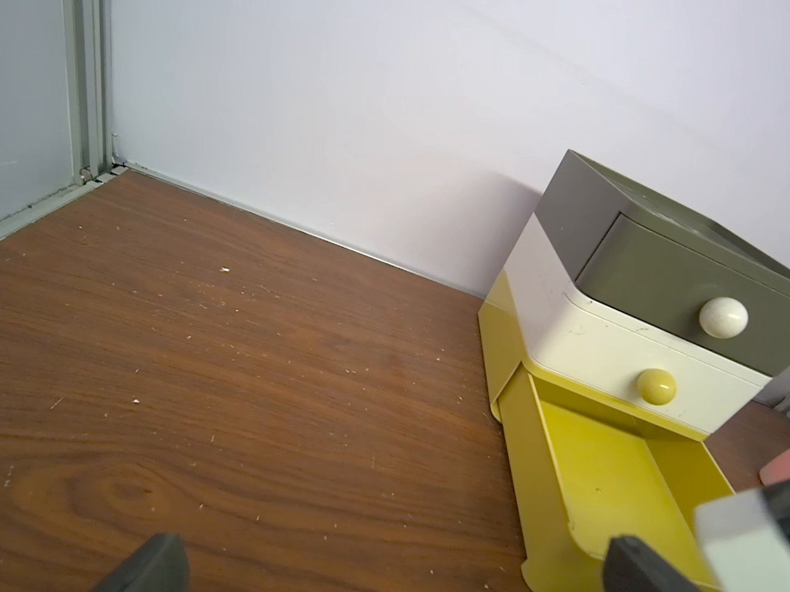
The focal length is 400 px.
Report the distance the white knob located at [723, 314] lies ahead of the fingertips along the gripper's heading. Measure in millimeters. 202 mm
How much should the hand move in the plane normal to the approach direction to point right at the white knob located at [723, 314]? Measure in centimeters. right 23.2 cm; down 4.5 cm
